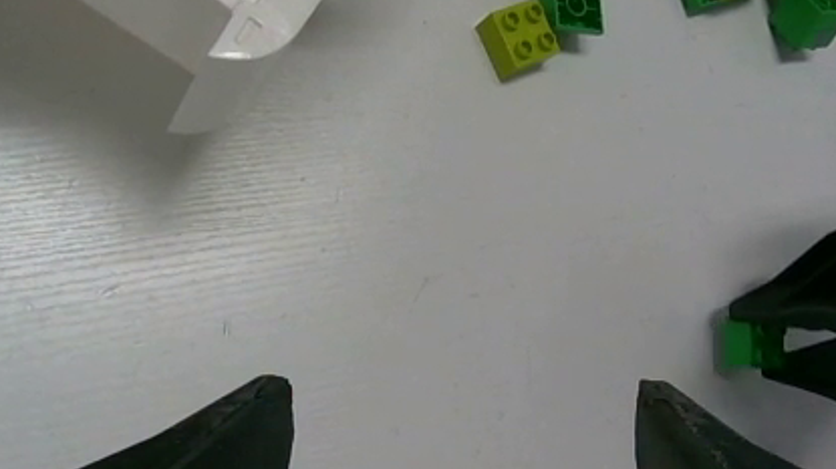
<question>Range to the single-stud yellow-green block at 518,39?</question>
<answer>41.6 cm.</answer>
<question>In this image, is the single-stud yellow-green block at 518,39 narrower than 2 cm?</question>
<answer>No.</answer>
